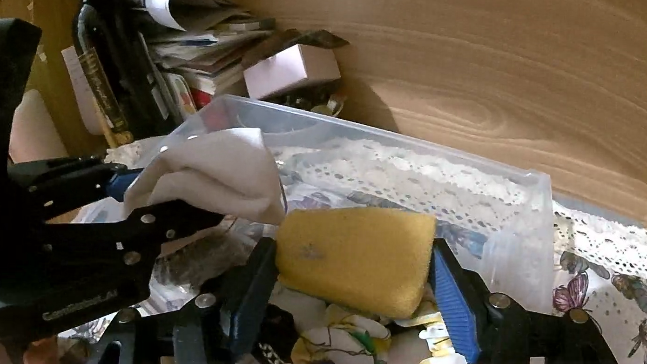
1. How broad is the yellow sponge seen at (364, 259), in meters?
0.040 m
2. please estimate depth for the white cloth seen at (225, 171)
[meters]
0.121 m
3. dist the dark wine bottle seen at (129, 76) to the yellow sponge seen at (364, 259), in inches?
11.3 in
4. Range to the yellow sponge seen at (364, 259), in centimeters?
10.5 cm
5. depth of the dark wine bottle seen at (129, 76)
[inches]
8.4 in
